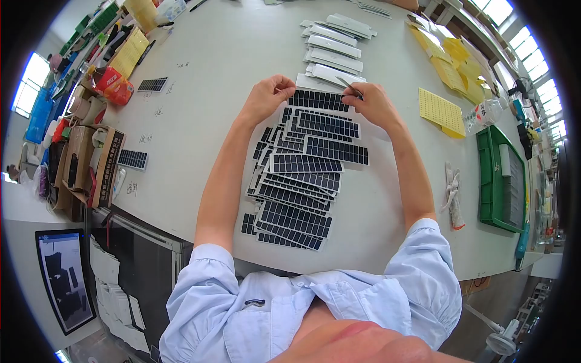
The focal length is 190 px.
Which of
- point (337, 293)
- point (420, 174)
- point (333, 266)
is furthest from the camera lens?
point (333, 266)

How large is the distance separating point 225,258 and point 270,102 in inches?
10.57

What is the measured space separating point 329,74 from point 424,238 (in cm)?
38.7

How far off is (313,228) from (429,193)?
0.783 feet

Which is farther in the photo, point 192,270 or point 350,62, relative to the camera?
point 350,62

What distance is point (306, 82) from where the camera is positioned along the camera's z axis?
380 millimetres

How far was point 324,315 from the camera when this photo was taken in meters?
0.191

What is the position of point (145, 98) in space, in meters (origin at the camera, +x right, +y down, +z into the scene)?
(-0.416, -0.257, 0.382)

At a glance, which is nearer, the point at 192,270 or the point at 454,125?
the point at 192,270

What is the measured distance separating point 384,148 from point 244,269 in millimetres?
424

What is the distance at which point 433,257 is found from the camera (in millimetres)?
186

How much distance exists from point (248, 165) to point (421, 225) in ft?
1.147

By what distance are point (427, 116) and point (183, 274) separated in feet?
2.062

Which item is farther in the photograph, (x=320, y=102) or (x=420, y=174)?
(x=320, y=102)

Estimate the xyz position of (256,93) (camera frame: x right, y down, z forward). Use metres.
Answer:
(-0.054, -0.164, 0.299)

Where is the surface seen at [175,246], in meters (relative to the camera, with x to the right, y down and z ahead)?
(-0.285, 0.155, 0.398)

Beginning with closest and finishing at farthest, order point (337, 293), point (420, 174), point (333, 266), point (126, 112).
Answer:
point (337, 293)
point (420, 174)
point (333, 266)
point (126, 112)

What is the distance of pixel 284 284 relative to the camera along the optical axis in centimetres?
27.2

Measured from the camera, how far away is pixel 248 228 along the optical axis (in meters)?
0.356

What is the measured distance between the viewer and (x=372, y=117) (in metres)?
0.284

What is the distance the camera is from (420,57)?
40.3 cm

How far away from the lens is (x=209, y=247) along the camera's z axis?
249 millimetres

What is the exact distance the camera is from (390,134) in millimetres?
280
